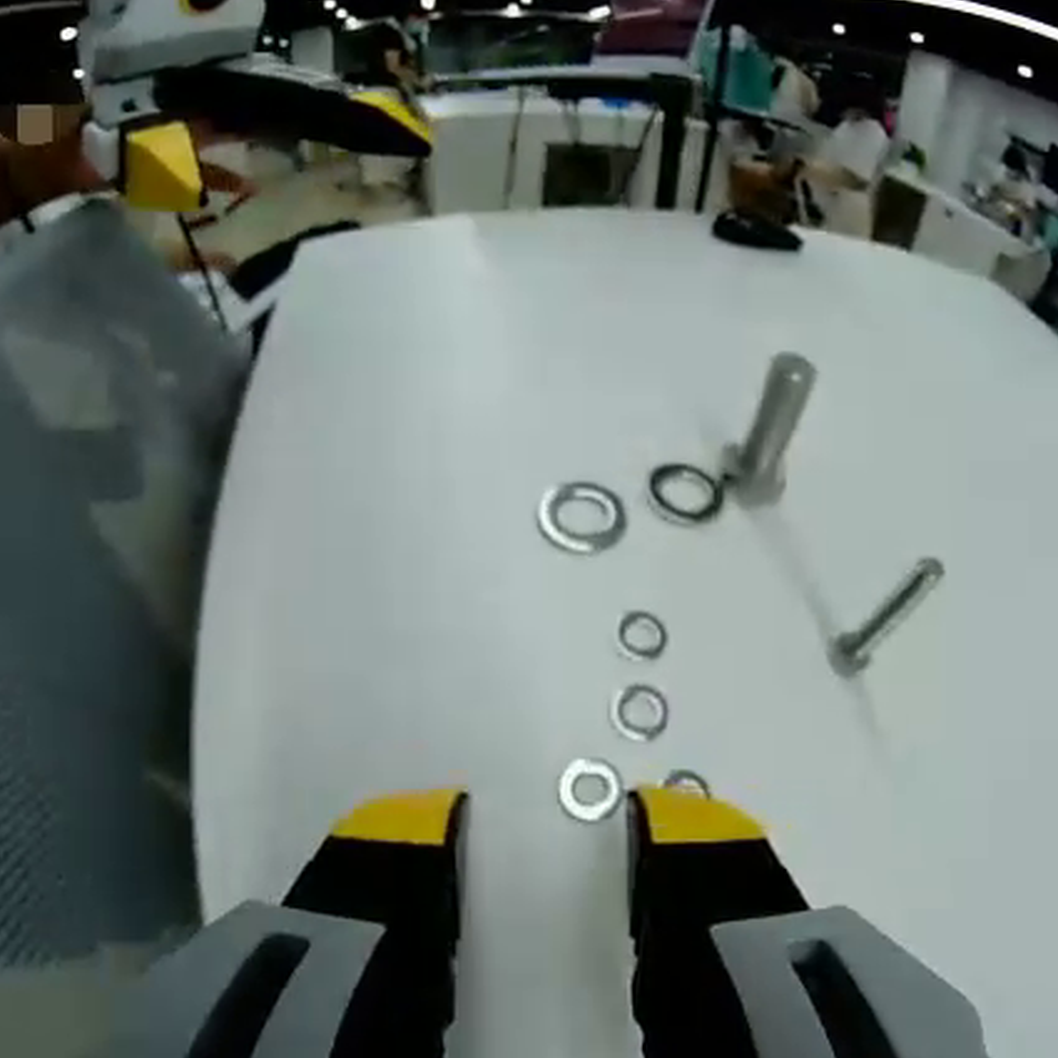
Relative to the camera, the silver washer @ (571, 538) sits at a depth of 203 mm.
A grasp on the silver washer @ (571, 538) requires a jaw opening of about 35 mm.
